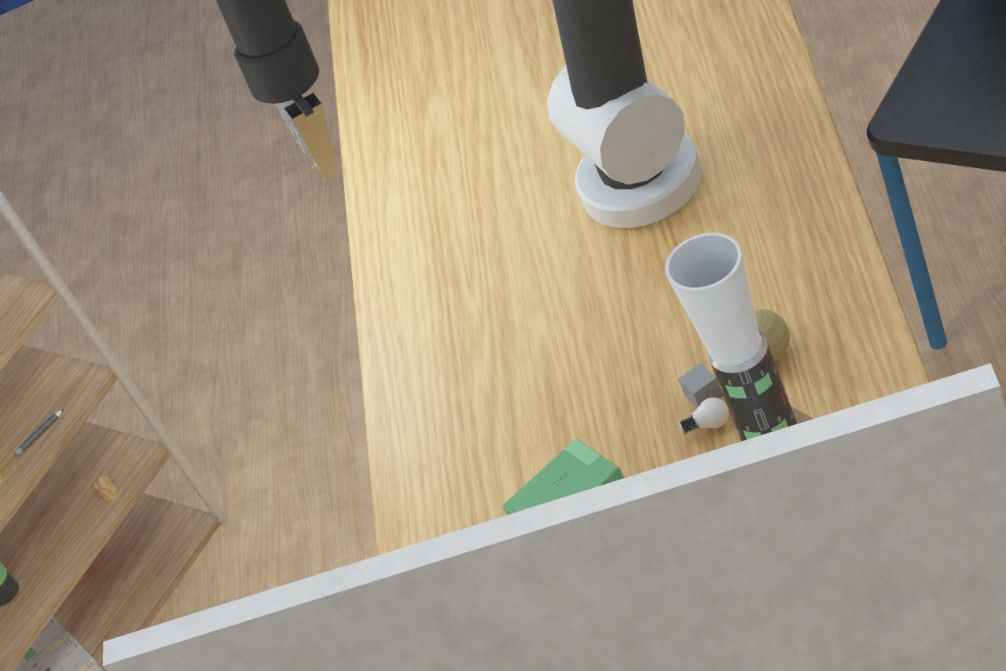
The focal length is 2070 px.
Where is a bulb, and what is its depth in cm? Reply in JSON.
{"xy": [706, 416], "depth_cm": 207.9}
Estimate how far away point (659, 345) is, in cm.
220.1
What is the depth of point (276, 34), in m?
2.01
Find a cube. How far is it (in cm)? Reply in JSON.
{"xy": [699, 385], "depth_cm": 210.3}
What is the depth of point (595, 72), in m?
2.22
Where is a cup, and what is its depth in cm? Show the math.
Position in the image: (716, 295)
Edges: (697, 235), (726, 364)
Apparent span = sqrt((726 - 697)^2 + (364 - 235)^2) = 132 px
True span: about 11.7 cm
Depth = focal length * true span / apparent span = 2070 * 11.7 / 132 = 183.5 cm
